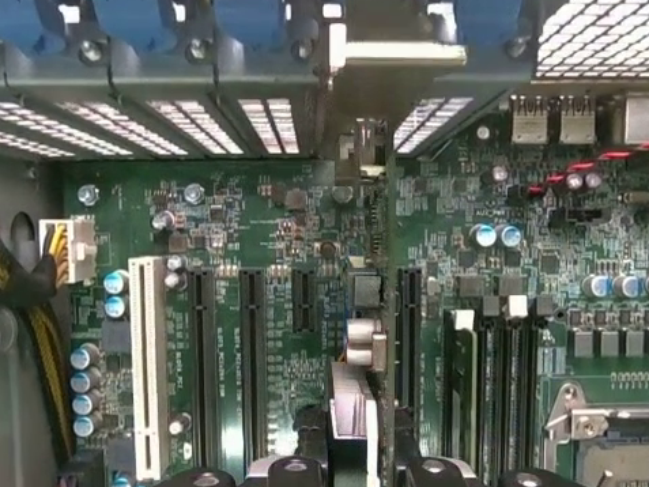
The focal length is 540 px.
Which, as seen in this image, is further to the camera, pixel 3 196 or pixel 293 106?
pixel 3 196

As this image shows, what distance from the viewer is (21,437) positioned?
0.188m

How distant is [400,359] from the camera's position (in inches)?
8.25

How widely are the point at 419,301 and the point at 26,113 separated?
0.144m

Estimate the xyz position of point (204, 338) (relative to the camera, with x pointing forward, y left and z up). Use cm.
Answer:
(20.9, 4.7, -3.7)

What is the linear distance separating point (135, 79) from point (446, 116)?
0.075 m

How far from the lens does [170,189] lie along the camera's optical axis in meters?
0.212

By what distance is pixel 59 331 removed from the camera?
19.6 cm

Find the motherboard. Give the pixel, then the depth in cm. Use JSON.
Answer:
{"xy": [283, 236], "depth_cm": 21.3}

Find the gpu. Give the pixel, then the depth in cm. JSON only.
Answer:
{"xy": [354, 480], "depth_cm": 11.9}

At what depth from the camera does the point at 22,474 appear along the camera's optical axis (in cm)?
18.8

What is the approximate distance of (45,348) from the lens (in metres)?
0.195

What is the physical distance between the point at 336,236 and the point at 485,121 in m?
0.071

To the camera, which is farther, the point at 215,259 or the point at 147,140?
the point at 215,259

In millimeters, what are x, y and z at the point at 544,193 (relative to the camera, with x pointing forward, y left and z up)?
(194, -80, 18)

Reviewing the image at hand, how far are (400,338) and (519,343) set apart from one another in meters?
0.048

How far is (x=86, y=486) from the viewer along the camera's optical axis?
0.195 meters

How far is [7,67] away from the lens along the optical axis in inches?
4.07

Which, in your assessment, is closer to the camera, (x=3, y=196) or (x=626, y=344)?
(x=3, y=196)
